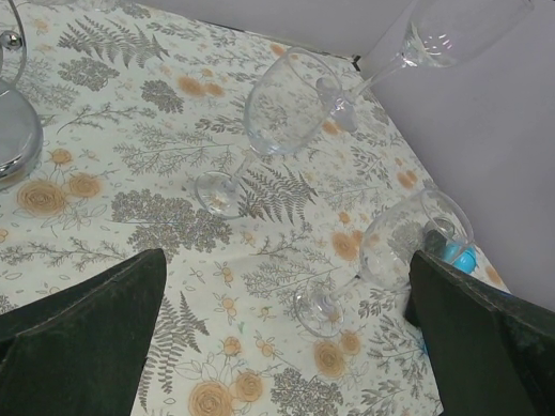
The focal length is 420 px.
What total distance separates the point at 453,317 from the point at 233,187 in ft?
1.339

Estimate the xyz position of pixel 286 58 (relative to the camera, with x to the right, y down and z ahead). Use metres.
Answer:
(0.008, -0.137, 0.384)

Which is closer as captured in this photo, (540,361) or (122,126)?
(540,361)

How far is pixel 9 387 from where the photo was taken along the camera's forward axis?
6.9cm

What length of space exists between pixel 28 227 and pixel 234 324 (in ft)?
0.669

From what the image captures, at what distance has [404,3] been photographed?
0.954 metres

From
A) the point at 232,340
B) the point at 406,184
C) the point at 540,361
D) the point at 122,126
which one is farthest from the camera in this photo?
the point at 406,184

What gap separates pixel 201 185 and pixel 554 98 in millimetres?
658

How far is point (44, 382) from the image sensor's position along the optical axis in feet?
0.258

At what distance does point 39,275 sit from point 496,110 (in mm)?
819

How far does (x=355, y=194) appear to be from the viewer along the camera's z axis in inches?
26.40

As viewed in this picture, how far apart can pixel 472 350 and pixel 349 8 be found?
3.062 ft

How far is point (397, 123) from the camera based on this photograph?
97.4 cm

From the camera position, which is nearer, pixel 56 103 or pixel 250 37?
pixel 56 103

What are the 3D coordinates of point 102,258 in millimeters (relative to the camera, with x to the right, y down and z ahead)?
(-158, 45, 383)

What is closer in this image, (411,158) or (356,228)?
(356,228)

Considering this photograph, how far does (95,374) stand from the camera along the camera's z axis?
9.8 centimetres

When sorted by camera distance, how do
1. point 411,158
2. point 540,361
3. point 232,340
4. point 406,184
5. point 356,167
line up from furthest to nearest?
1. point 411,158
2. point 406,184
3. point 356,167
4. point 232,340
5. point 540,361

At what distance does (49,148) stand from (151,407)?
0.876 ft

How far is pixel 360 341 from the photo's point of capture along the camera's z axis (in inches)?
19.31

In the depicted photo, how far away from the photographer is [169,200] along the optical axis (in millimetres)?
463

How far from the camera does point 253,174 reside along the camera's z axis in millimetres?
565

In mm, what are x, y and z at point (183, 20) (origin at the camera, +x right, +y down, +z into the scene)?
(-157, -312, 703)
